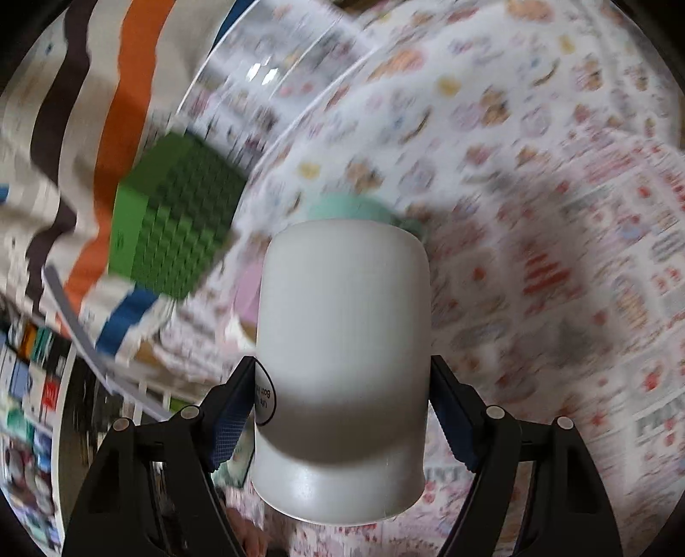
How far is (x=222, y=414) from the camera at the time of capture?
73 mm

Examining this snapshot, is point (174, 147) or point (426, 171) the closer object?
point (426, 171)

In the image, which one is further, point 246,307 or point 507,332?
point 246,307

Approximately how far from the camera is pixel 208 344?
1.724 feet

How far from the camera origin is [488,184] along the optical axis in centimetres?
21.4

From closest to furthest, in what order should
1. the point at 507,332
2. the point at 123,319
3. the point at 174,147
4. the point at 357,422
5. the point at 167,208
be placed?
the point at 357,422, the point at 507,332, the point at 167,208, the point at 174,147, the point at 123,319

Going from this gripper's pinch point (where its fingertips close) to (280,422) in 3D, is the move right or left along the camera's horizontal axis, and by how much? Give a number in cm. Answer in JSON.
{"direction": "left", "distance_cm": 2.2}

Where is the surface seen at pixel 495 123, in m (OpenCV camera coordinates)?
(0.128, -0.138, 0.161)

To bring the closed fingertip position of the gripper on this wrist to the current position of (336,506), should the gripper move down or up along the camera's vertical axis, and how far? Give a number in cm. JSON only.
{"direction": "down", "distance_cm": 3.7}

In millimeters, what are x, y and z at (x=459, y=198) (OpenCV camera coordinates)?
(116, -89, 231)

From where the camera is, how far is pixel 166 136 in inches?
9.10

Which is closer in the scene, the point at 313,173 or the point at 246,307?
the point at 313,173

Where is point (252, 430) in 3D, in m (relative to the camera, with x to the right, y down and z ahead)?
(-0.123, 0.195, 0.311)

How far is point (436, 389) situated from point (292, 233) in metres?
0.081

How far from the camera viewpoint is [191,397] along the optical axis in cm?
117.9

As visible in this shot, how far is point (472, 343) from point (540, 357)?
5.4 cm

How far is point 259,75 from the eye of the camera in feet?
0.699

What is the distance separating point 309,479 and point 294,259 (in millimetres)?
76

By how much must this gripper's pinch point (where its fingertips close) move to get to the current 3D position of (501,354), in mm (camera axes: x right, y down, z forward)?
(107, 8, 24)

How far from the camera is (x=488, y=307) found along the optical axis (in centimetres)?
17.5

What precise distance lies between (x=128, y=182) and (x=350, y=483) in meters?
0.287

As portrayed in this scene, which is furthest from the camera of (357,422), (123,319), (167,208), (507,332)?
(123,319)

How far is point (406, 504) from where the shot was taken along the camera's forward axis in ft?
0.239

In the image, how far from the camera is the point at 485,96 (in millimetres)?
140

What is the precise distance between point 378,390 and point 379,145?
0.600 ft

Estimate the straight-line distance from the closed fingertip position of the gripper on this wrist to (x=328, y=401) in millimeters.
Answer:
53

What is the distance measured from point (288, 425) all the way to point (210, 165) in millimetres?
309
